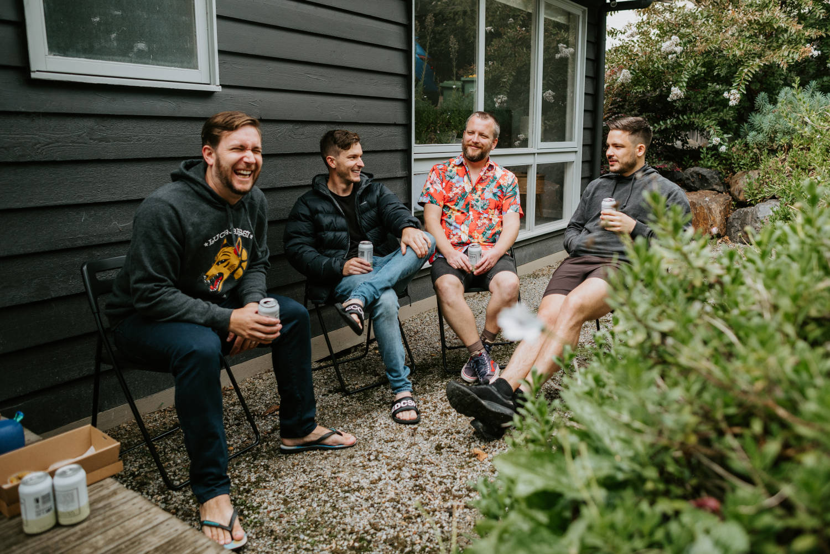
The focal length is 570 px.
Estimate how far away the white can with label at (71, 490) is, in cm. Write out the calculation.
Opposite edges: (68, 464), (75, 523)
Actual span ≈ 15.0 cm
Span in pixels = √((75 - 68)² + (523 - 464)²) = 59 px
Depth = focal length × actual span / span in pixels = 570 × 15.0 / 59 = 144.9 cm
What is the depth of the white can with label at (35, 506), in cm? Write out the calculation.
Opposite edges: (34, 472), (39, 532)
Actual span ≈ 15.0 cm
Span in pixels = √((39 - 34)² + (532 - 472)²) = 60 px
Depth = focal length × actual span / span in pixels = 570 × 15.0 / 60 = 142.5 cm
